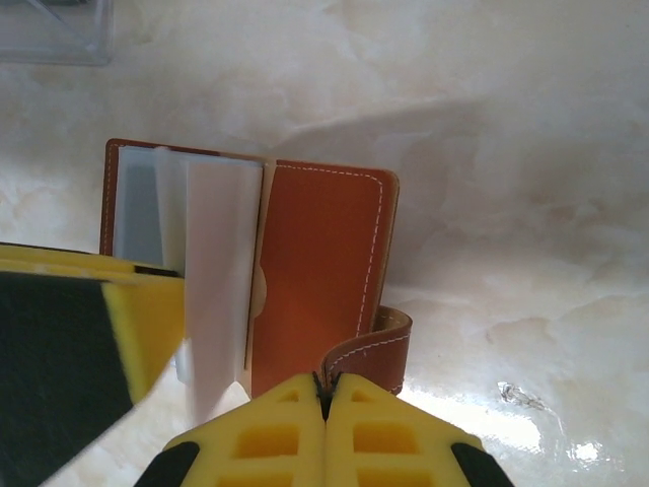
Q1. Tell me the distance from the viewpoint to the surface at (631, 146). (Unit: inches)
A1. roughly 5.0 inches

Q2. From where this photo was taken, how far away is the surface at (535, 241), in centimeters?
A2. roughly 13.9 centimeters

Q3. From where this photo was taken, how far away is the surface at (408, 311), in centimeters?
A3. roughly 15.8 centimeters

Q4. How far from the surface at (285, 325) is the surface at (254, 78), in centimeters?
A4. roughly 10.5 centimeters

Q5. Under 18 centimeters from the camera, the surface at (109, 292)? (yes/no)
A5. yes

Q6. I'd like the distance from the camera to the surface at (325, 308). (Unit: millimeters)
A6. roughly 129 millimeters

